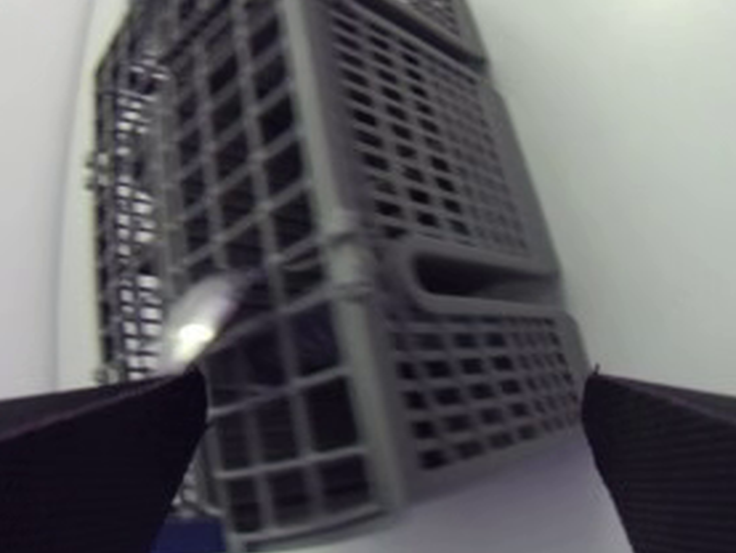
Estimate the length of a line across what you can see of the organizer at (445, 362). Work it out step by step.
True size ≈ 17.0 cm
Edge pixels: (98, 273), (508, 124)
Size in pixels = √((508 - 98)² + (273 - 124)²) = 436 px
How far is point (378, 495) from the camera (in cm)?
11.5
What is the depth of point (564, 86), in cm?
23.1
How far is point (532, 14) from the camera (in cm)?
24.4
